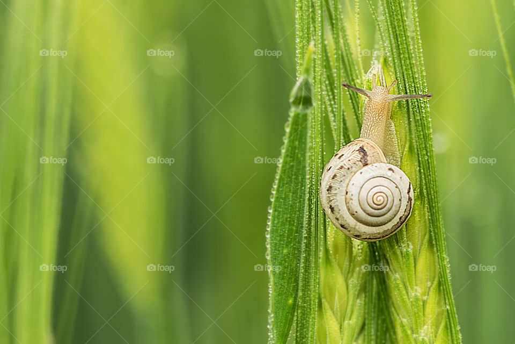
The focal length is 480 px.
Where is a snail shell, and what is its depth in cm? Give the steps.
Position in the image: (365, 192)
Edge pixels: (340, 149), (391, 235)
Size in pixels = √((391 - 340)² + (235 - 149)²) = 100 px
Real size ≈ 1.4 cm
Distance = focal length · real size / size in pixels = 480 · 1.4 / 100 = 6.7 cm
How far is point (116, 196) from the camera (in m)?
0.085
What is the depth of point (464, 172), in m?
0.090
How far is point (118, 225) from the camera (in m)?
0.085
